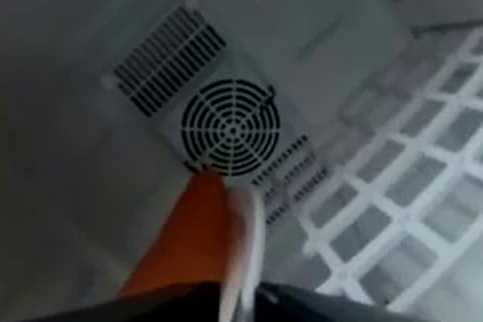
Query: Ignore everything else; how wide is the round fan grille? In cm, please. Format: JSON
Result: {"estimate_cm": 8.0}
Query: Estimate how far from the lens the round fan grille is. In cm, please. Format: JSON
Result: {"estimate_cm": 23.8}
